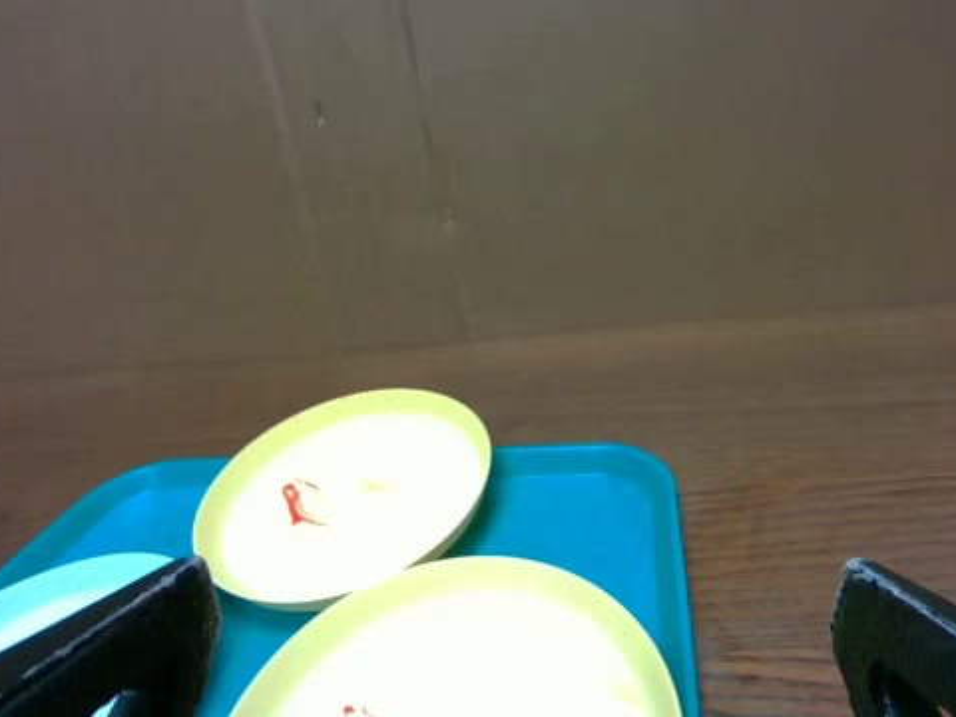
Prompt: lateral delta fingertips to the pale blue-white round plastic plate at [38, 600]
(A) 27.9 centimetres to the right (B) 27.9 centimetres to the left
Response: B

Prompt: How much more must the gripper move forward for its fingers to be level with the pale blue-white round plastic plate at [38, 600]?
(A) 51.9 centimetres (B) 32.4 centimetres (C) 83.2 centimetres (D) 20.2 centimetres
Response: D

Prompt: How far forward along the gripper's axis does the tray at [578, 510] sit relative to the gripper's fingertips?
(A) 24.6 centimetres (B) 12.8 centimetres
Response: A

Prompt: My hand camera: how far up or down to the pale blue-white round plastic plate at [38, 600] from my aim?
(A) 20.9 centimetres down (B) 20.9 centimetres up
Response: A

